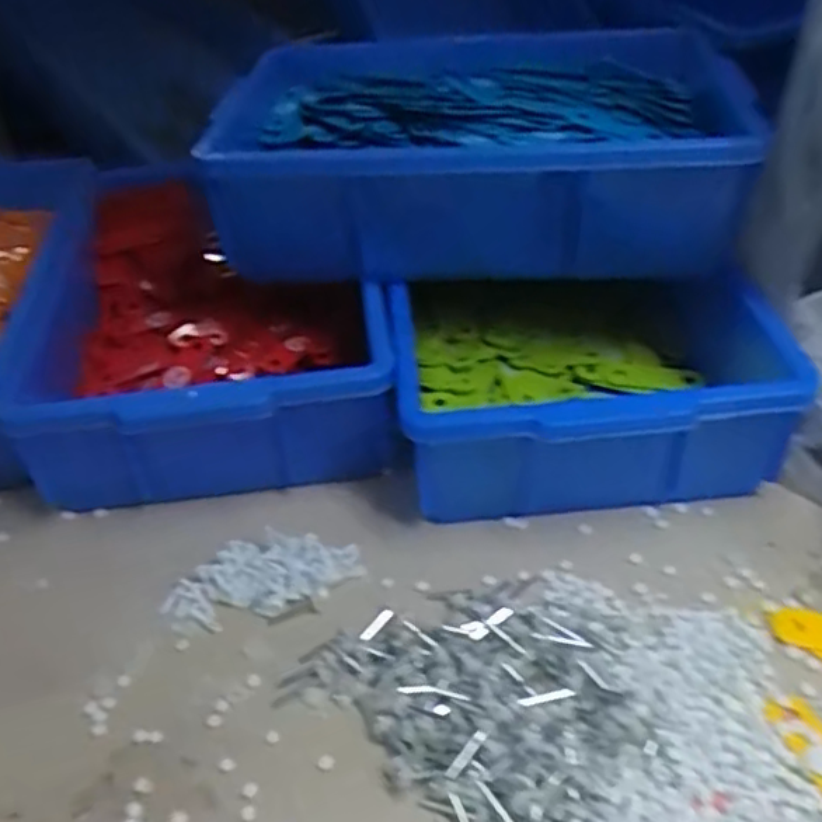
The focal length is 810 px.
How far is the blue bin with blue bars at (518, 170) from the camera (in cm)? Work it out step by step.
Edge pixels: (192, 156), (771, 134)
Physical span ≈ 42.8 cm
Span in the image = √((771 - 192)² + (156 - 134)²) = 579 px
Distance = focal length · physical span / span in the image = 810 · 42.8 / 579 = 59.9 cm
